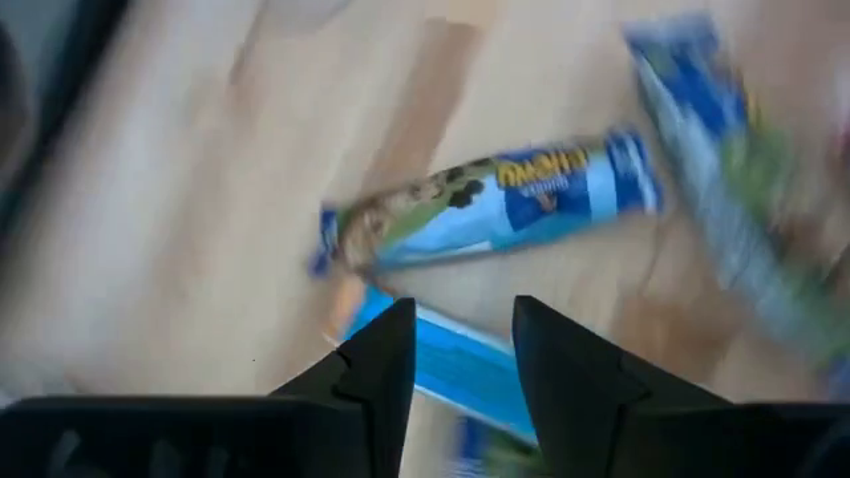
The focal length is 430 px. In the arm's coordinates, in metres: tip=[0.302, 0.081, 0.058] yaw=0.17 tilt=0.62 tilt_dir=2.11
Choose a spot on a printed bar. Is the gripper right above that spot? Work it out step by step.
Printed bar: at (492, 205)
Spot straight below the gripper: (496, 325)
Gap right in the picture ≈ 0.003 m
Gap up in the picture ≈ 0.041 m
Picture right, in the arm's axes = (cos(yaw), sin(yaw)) = (cos(0.17), sin(0.17)) = (0.986, 0.169)
Picture up, in the arm's axes = (-sin(yaw), cos(yaw)) = (-0.169, 0.986)
Move = gap right · picture right + gap up · picture up = 0.003 · (0.986, 0.169) + 0.041 · (-0.169, 0.986) = (-0.004, 0.041) m
New position = tip + move = (0.302, 0.081) + (-0.004, 0.041) = (0.298, 0.122) m
Distance to move = √((-0.004)² + 0.041²) = 0.041 m
Lined up (within 0.02 m)? 0.041 ≥ 0.02, so no
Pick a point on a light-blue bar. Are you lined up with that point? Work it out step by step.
Light-blue bar: at (458, 379)
Spot straight below the gripper: (496, 325)
Gap right in the picture ≈ -0.011 m
Gap up in the picture ≈ -0.018 m
Picture right, in the arm's axes = (cos(yaw), sin(yaw)) = (cos(0.17), sin(0.17)) = (0.986, 0.169)
Picture up, in the arm's axes = (-sin(yaw), cos(yaw)) = (-0.169, 0.986)
Move = gap right · picture right + gap up · picture up = -0.011 · (0.986, 0.169) + (-0.018) · (-0.169, 0.986) = (-0.008, -0.020) m
New position = tip + move = (0.302, 0.081) + (-0.008, -0.020) = (0.294, 0.061) m
Distance to move = √((-0.008)² + (-0.020)²) = 0.022 m
Lined up (within 0.02 m)? 0.022 ≥ 0.02, so no
